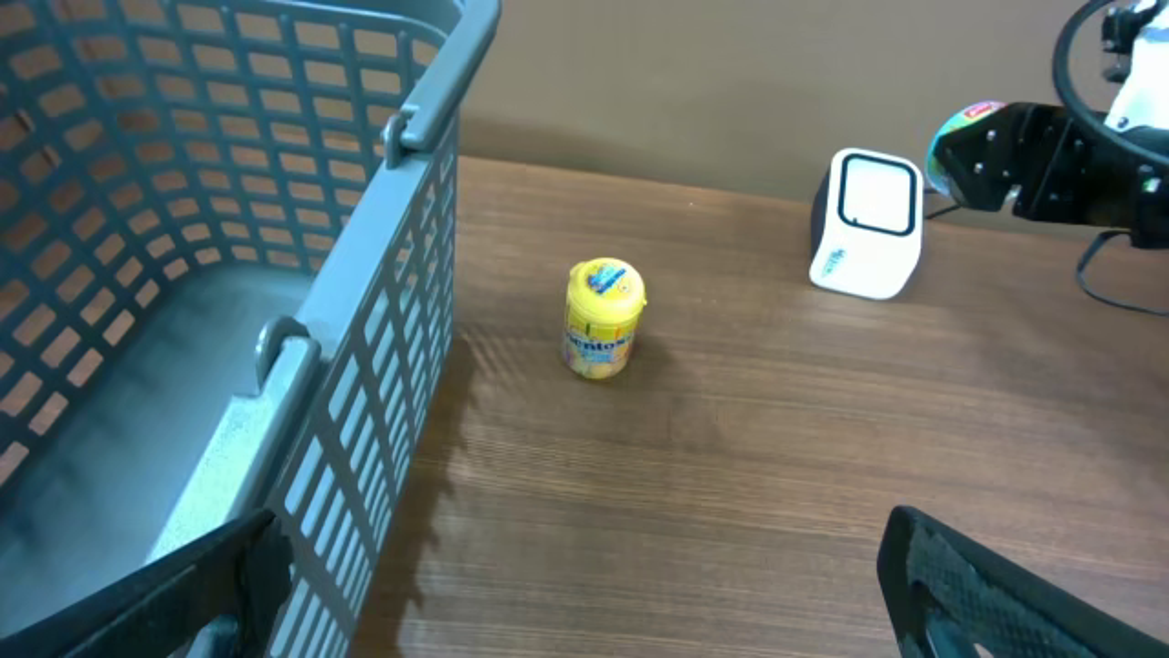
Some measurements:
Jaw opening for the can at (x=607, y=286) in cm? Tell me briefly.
Best guess: 5.2 centimetres.
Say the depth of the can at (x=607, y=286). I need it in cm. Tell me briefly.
42.7 centimetres, roughly.
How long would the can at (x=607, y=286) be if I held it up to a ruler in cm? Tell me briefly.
Around 9.8 centimetres, longest side.
